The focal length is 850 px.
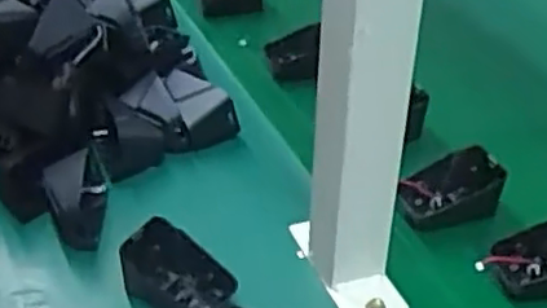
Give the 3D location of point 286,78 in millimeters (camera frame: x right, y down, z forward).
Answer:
(12, -70, 793)

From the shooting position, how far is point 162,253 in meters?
0.54

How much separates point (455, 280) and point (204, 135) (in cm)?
22.6

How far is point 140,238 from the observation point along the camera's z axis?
20.62 inches

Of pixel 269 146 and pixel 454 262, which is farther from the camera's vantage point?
pixel 269 146

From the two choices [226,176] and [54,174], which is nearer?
[54,174]

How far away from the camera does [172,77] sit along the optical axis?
2.241ft

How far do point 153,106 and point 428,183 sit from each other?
21.9cm

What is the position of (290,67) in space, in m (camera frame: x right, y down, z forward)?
(0.015, -0.079, 0.791)

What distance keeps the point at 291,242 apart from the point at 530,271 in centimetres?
15.9

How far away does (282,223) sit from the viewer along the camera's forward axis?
60.5 cm

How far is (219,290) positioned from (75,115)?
0.605 feet

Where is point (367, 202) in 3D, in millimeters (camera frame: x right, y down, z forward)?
(60, 31, 543)

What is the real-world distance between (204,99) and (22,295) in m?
0.22

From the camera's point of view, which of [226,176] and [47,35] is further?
[226,176]

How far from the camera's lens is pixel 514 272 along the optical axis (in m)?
0.57

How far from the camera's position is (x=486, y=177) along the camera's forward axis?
0.61 metres

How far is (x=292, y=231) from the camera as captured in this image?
1.962 ft

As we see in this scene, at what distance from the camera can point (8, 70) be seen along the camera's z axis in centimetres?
60.6

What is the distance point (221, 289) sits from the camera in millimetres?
538

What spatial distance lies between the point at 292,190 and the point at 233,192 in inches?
1.77
